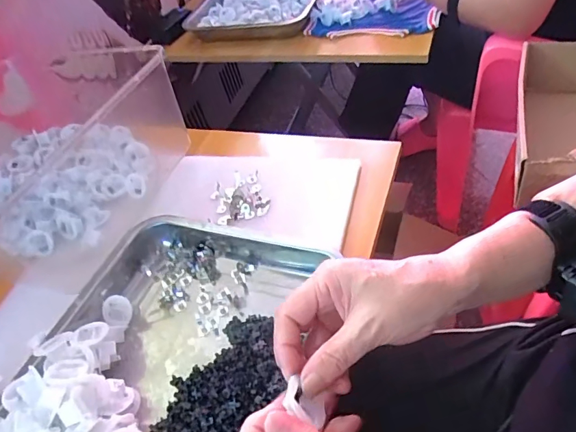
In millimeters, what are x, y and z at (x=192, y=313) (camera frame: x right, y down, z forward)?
(-102, 106, 486)

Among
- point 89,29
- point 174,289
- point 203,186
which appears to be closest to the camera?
point 174,289

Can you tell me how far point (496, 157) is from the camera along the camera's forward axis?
119.5 cm

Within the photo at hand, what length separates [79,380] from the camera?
401 millimetres

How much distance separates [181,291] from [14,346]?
180mm

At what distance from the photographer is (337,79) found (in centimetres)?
137.0

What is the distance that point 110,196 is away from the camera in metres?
0.63

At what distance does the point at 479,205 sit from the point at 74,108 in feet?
3.12

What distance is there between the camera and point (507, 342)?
439 mm

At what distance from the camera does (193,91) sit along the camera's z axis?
137.0 cm

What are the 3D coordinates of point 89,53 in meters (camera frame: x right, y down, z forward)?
(-0.355, -0.295, 0.843)

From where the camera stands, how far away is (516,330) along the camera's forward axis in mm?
448

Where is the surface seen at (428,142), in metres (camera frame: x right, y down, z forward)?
(0.403, -0.210, 1.206)

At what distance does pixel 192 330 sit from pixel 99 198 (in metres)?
0.26

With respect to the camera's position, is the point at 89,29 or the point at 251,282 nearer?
the point at 251,282

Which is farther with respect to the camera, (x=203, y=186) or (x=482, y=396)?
(x=203, y=186)

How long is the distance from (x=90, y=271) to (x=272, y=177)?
247 mm

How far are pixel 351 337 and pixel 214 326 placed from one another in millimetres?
230

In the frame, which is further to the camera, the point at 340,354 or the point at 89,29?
the point at 89,29

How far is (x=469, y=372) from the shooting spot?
0.43m

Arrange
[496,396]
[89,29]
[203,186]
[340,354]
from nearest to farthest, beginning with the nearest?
1. [340,354]
2. [496,396]
3. [203,186]
4. [89,29]

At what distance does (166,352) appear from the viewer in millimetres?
462

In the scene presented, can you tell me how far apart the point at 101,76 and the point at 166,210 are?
43.4 cm
